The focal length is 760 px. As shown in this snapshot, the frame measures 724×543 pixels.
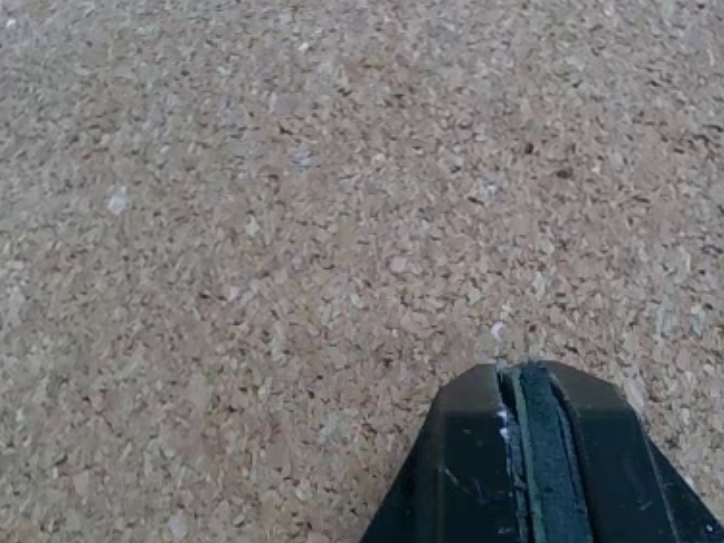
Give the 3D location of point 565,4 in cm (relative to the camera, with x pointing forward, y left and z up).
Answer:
(13.9, -3.7, 4.9)

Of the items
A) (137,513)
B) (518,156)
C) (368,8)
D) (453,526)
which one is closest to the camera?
(453,526)

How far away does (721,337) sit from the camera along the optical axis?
0.337 feet

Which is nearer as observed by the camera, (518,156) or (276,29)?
(518,156)

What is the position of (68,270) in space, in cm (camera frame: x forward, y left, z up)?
(12.6, 4.6, 0.0)

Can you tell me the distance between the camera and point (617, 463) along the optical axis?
6.8cm

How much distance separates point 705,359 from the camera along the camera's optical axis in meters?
0.102

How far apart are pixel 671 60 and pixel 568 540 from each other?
9.7cm

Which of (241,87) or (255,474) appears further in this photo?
(241,87)

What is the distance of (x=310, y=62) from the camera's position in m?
0.141

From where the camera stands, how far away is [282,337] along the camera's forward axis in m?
0.113

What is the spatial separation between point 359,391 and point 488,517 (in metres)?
0.045

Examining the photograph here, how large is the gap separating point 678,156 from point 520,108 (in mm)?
27

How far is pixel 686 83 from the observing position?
0.414 ft

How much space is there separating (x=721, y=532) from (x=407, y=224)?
6.9cm

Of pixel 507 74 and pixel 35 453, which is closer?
pixel 35 453

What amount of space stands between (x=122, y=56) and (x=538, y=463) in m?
0.115

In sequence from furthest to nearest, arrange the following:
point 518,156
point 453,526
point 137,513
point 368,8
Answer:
point 368,8 > point 518,156 > point 137,513 > point 453,526

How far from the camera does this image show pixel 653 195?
0.381 feet

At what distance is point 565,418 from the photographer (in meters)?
0.078

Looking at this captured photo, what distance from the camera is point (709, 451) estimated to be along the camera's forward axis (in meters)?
0.095

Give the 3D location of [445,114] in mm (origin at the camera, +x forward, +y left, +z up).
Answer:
(130, -14, 26)
